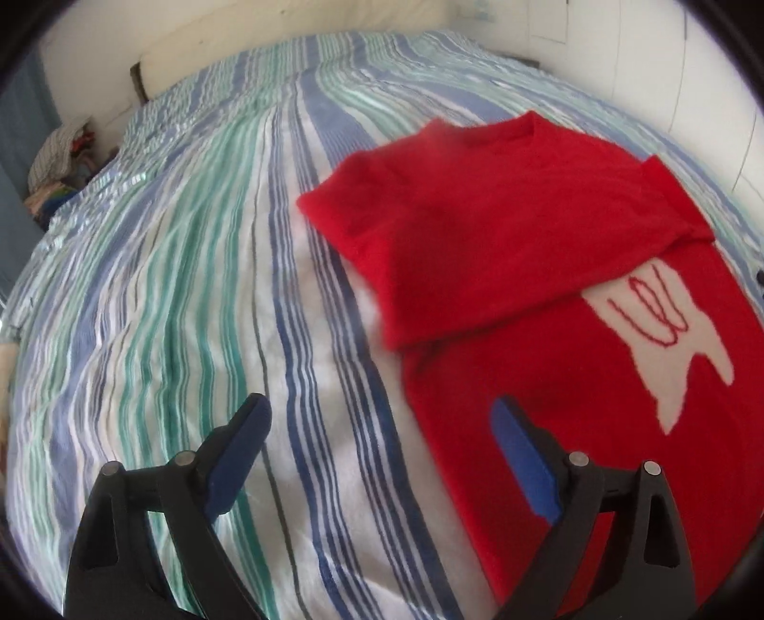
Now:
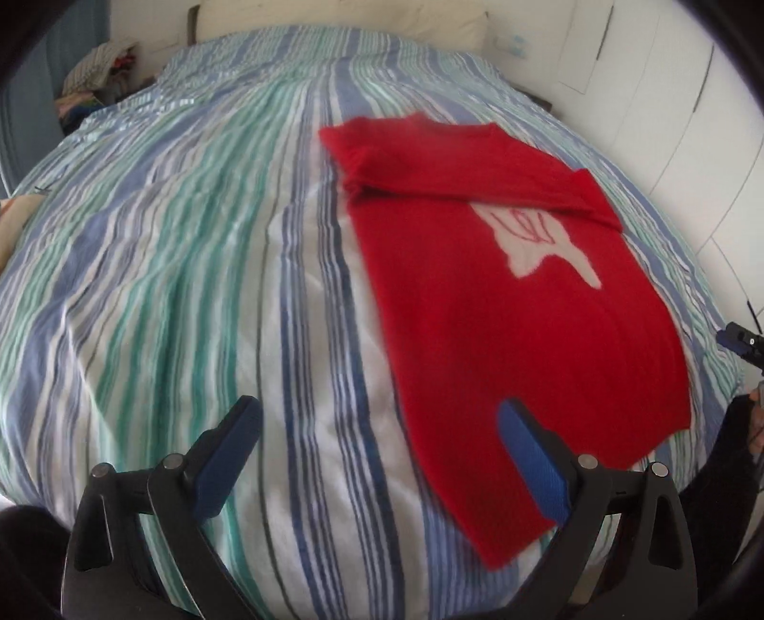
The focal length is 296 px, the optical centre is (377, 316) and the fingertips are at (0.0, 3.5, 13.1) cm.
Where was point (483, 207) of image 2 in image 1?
[599, 293]
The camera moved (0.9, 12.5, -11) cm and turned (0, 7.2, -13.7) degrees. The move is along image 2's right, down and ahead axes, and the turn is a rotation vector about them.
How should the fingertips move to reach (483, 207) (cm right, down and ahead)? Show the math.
In image 1: (599, 293)
Lens distortion: too large to triangulate
Depth ≈ 26.4 cm
Right of the camera ≈ 10.4 cm
Down from the camera ≈ -10.8 cm
From the fingertips = (right, down, depth) − fingertips = (10.4, -10.8, 26.4) − (0.0, 3.5, 13.1) = (10.4, -14.3, 13.3) cm
Between the fingers? no
